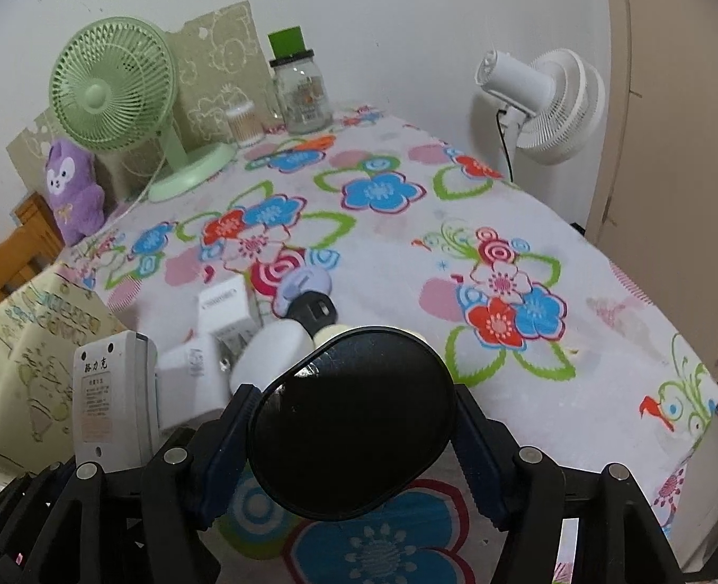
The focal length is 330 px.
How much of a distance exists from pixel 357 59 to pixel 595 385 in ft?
2.21

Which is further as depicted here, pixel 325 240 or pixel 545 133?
pixel 545 133

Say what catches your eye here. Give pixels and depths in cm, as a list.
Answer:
- black oval case [350, 421]: 9.5 cm

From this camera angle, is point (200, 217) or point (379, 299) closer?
point (379, 299)

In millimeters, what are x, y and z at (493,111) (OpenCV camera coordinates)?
(351, -473, 705)

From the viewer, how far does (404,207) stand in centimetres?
28.1

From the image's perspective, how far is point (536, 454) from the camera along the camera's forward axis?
69mm

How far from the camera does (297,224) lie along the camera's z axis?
0.29m

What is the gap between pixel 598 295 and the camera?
177 millimetres

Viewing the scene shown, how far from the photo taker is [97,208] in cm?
44.7

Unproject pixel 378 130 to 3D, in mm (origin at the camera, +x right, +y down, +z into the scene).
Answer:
(29, -237, 438)

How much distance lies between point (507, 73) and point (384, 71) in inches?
10.03

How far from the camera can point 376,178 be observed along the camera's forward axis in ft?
1.08

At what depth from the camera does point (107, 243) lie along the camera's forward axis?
39.8cm

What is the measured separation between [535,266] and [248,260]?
22.9 cm

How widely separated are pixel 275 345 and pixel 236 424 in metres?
0.08

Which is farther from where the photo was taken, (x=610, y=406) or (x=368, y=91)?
(x=368, y=91)

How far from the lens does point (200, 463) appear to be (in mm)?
67
